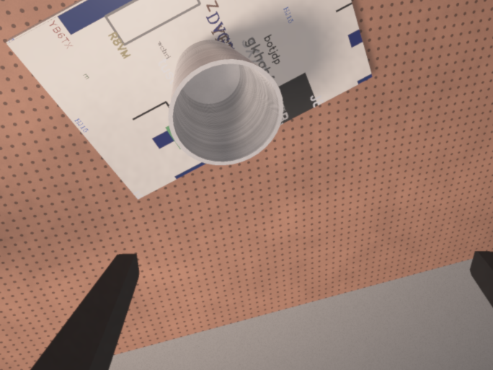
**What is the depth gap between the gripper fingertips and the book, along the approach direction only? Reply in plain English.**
About 23.3 cm along the axis.

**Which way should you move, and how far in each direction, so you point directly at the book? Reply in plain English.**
Go 9.7 cm to the left and 3.0 cm up.

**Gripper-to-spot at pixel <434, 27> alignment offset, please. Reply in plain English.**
Translate 15.0 cm to the right and 2.8 cm up.

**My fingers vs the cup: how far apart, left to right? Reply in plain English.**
Looks like 4.1 cm to the left.

